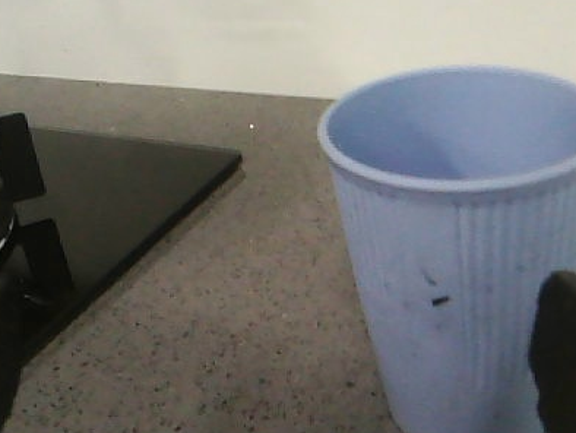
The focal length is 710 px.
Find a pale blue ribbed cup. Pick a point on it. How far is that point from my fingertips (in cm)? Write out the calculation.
Where the fingertips would meet: pixel (291, 325), depth ≈ 11.7 cm
Pale blue ribbed cup: pixel (465, 167), depth ≈ 25.1 cm
Forward = object depth − fingertip depth = 25.1 − 11.7 = 13.4 cm
Right of the fingertips ≈ 6.2 cm
Down from the fingertips ≈ -1.9 cm
Total distance = √(forward² + right² + down²) = √(13.4² + 6.2² + (-1.9)²) = 14.9 cm
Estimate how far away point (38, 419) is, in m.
0.270
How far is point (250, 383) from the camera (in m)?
0.273
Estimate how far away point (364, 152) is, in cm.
23.6
